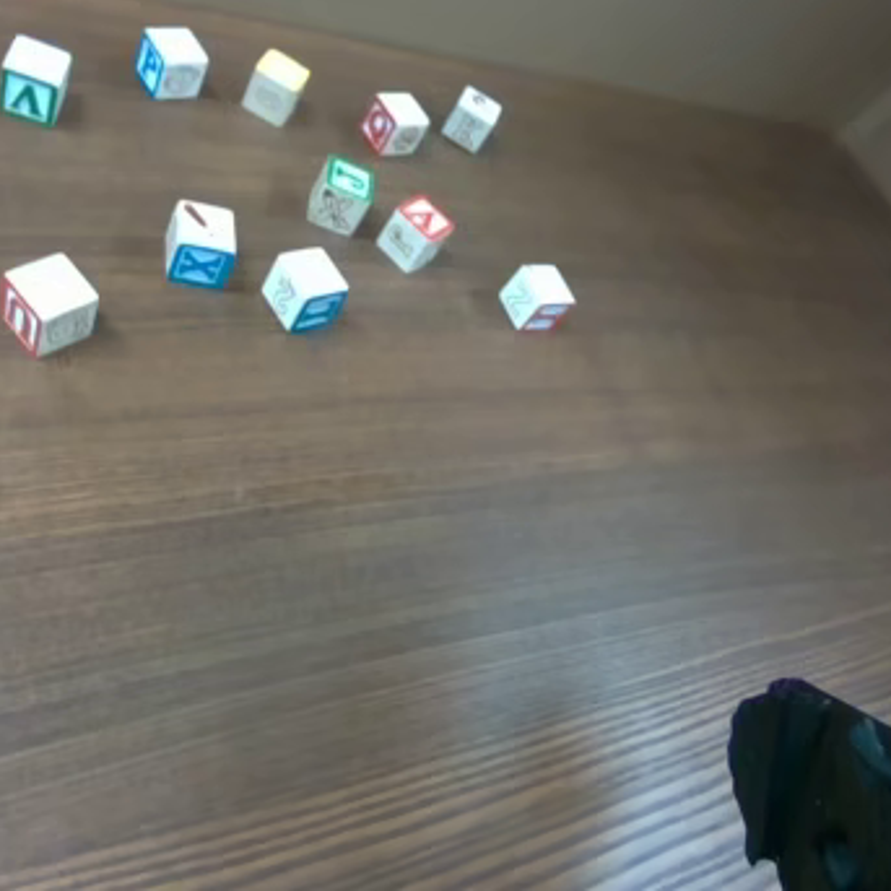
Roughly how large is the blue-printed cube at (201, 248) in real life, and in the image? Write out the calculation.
Physical span: about 4.1 cm
Endpoints: (201, 203), (201, 284)
Span in pixels = 284 - 203 = 81 px
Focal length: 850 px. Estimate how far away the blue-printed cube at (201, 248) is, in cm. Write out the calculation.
Depth = focal length * physical span / span in pixels = 850 * 4.1 / 81 = 43.0 cm
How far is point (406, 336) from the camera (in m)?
0.489
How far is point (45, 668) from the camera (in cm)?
31.4
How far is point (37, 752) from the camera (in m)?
0.298
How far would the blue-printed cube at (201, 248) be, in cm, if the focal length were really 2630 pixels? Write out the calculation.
Depth = focal length * physical span / span in pixels = 2630 * 4.1 / 81 = 133.1 cm
